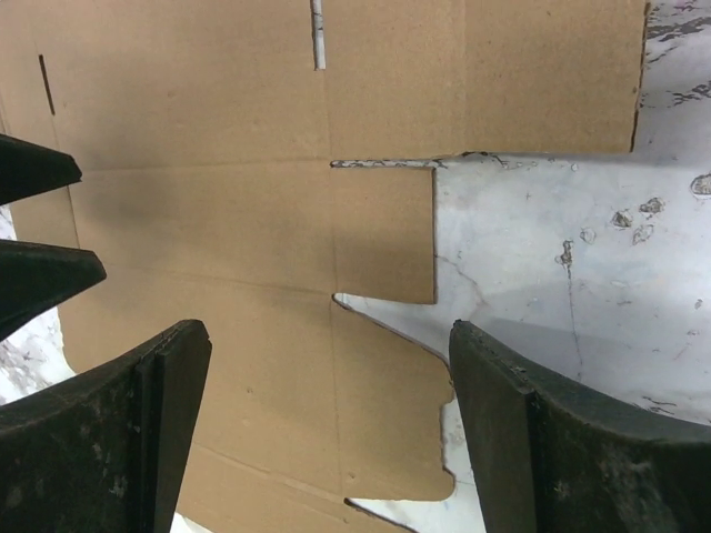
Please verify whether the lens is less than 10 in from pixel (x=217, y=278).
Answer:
yes
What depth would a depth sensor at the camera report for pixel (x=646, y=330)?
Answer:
5.1 in
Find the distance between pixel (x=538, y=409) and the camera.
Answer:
3.2 in
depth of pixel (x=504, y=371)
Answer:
3.9 in
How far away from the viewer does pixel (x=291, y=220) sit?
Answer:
7.3 in
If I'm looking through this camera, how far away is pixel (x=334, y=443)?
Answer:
7.9 in
